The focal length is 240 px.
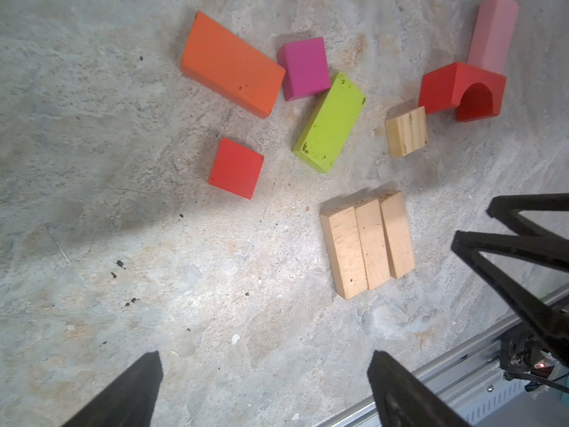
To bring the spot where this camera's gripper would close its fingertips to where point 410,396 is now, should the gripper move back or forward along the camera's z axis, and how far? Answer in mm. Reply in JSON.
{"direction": "back", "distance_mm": 20}

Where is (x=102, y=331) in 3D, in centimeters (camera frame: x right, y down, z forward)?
(-12.6, 7.6, 15.0)

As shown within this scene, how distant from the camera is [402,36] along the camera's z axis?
0.699 feet

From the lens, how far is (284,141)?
7.29 inches

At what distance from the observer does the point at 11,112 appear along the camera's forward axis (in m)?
0.120

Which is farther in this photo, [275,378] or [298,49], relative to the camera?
[275,378]

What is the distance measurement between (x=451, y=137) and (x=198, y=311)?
0.279 metres

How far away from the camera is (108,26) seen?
133mm

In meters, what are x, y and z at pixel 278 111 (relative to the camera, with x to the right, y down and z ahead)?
(-0.005, -0.070, 0.180)

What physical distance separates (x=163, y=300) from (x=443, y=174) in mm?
281

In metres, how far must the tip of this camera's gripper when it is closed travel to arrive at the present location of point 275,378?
0.149

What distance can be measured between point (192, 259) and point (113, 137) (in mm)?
89

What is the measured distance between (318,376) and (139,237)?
0.205 metres

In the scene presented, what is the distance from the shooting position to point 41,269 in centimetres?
13.3

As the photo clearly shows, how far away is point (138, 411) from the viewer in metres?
0.068

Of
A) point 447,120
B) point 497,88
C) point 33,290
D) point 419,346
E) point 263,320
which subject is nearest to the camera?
point 33,290

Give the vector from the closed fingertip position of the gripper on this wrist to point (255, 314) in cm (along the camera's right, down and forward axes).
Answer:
(-1.7, 2.4, 10.4)

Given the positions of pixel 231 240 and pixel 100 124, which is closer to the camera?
pixel 100 124

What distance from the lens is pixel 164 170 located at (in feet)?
0.505

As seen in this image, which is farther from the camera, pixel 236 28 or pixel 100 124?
pixel 236 28

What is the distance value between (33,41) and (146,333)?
6.95 inches

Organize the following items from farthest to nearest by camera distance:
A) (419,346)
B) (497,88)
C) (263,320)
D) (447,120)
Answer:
1. (419,346)
2. (447,120)
3. (497,88)
4. (263,320)

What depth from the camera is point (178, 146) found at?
155 mm

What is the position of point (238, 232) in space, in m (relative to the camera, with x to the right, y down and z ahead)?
(-0.036, 0.014, 0.180)

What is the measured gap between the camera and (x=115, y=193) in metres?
0.144

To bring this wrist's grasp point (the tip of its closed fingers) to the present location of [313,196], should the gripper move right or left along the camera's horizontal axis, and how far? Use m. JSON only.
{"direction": "right", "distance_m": 0.031}

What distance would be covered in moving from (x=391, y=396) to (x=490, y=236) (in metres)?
0.130
